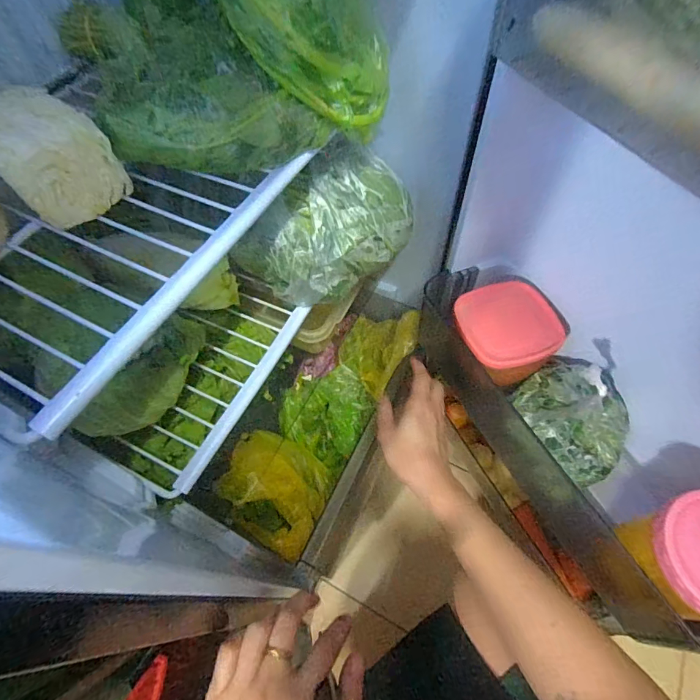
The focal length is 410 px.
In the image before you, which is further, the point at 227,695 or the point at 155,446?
the point at 155,446

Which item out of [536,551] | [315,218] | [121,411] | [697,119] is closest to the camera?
[697,119]

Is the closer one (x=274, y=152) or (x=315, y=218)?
(x=274, y=152)

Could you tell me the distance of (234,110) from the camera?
29.7cm

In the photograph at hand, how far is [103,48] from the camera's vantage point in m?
0.398

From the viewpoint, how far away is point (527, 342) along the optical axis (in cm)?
43.7

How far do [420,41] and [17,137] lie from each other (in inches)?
13.05

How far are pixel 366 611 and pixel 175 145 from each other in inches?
28.67

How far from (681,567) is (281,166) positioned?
42.1 centimetres

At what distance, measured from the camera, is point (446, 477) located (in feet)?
1.364

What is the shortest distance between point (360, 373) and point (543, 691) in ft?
1.455

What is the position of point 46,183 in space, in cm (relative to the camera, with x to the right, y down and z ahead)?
(-20.1, -11.0, 27.3)

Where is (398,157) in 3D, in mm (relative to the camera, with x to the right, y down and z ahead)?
(58, -229, 491)

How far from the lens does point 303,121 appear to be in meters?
0.312

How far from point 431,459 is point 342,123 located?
31.5 cm

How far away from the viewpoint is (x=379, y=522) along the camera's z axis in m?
0.772

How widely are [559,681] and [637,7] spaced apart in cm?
44.1

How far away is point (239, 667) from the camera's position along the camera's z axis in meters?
0.284

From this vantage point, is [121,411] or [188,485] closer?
[121,411]

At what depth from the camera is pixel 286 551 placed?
19.12 inches

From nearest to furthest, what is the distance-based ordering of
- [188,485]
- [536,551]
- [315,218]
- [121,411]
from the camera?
1. [121,411]
2. [188,485]
3. [315,218]
4. [536,551]

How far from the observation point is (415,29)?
369 mm

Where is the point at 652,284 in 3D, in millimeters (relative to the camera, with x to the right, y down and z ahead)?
(261, -57, 356)
